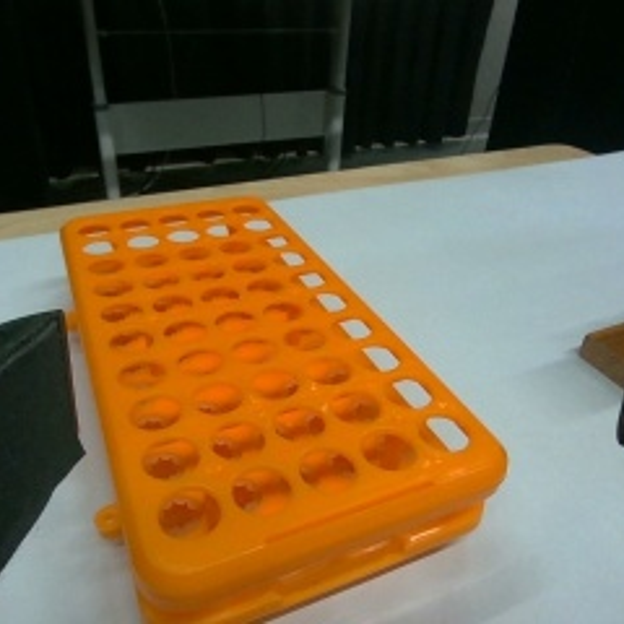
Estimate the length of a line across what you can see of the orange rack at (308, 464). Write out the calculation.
Physical size ≈ 12.4 cm
Edge pixels: (106, 426), (441, 385)
Size in the image = √((441 - 106)² + (426 - 385)²) = 337 px
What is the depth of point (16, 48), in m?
1.396
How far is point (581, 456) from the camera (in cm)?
25.4
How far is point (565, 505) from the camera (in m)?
0.231
